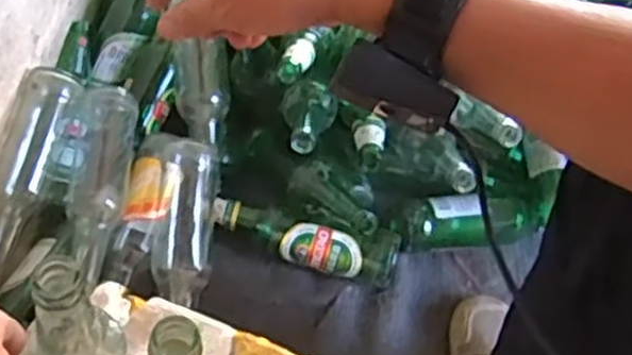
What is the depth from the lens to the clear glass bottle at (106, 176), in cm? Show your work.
Edges: (122, 88), (88, 288)
Physical size across the line of sight: about 24.4 cm
Size in the image = sqrt((122 - 88)^2 + (288 - 88)^2) = 203 px
Focal length: about 790 px
Depth = focal length * physical size / size in the image = 790 * 24.4 / 203 = 95.0 cm
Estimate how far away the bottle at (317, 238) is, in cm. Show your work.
Edges: (214, 222), (397, 260)
Physical size across the line of sight: about 22.4 cm
Size in the image = sqrt((397 - 214)^2 + (260 - 222)^2) = 187 px
Depth = focal length * physical size / size in the image = 790 * 22.4 / 187 = 94.6 cm
